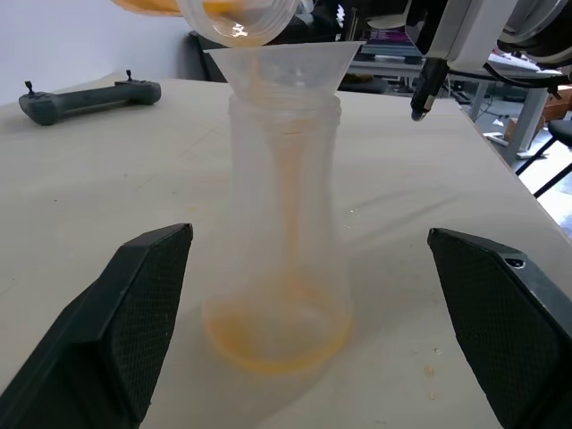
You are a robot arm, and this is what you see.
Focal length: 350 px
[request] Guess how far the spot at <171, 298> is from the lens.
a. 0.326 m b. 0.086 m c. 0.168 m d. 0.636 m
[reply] b
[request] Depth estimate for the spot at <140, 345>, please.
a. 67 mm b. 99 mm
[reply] a
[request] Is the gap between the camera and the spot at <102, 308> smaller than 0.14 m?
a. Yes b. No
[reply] a
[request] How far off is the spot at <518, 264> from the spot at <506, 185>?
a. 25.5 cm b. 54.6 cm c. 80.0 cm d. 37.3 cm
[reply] d
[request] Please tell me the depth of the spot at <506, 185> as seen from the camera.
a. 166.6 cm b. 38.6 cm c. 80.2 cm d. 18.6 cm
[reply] b
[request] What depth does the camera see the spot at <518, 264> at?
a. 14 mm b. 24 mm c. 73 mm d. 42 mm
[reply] c
